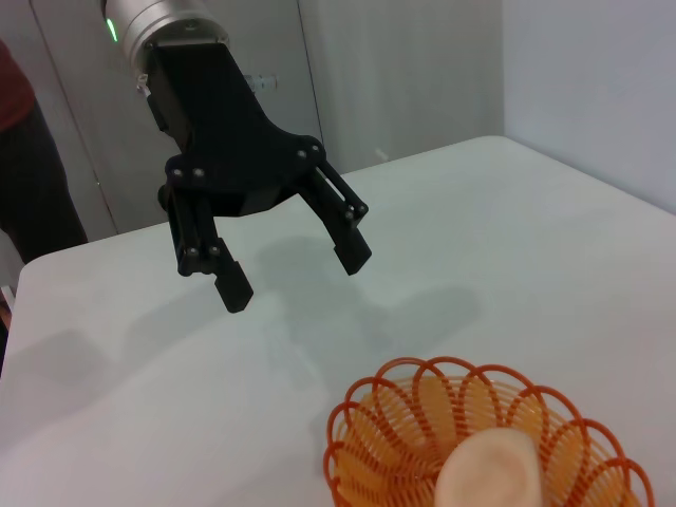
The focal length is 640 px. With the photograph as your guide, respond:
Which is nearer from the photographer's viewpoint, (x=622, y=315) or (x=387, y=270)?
(x=622, y=315)

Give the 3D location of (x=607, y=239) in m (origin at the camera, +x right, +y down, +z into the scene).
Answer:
(0.246, -0.015, 0.603)

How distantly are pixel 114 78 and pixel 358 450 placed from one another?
1.877 meters

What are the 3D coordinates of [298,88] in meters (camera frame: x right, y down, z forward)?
(-0.148, -0.526, 2.016)

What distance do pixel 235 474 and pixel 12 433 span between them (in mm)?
180

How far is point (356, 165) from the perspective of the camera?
1.686 m

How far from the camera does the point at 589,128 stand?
2.295 ft

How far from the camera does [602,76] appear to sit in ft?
2.153

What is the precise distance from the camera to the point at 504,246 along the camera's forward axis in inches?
24.16

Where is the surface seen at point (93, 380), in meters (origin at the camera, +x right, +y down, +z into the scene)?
(-0.198, 0.098, 0.506)

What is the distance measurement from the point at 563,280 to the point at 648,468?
0.205 meters

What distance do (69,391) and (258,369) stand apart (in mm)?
147

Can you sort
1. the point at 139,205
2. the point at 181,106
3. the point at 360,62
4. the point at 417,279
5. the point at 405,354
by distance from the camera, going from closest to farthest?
the point at 181,106
the point at 405,354
the point at 417,279
the point at 360,62
the point at 139,205

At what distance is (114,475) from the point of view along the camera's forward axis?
1.370 ft

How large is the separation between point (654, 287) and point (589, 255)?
0.225 ft

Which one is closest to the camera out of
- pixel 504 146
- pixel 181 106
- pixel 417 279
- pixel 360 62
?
pixel 181 106

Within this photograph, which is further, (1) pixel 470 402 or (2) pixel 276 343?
(2) pixel 276 343

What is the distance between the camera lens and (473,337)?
1.637 feet

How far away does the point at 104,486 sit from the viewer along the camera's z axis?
16.20 inches

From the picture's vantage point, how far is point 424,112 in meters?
1.187

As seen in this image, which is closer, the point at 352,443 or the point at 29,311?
the point at 352,443

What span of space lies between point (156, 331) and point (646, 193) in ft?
1.619

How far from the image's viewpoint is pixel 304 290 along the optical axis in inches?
23.01
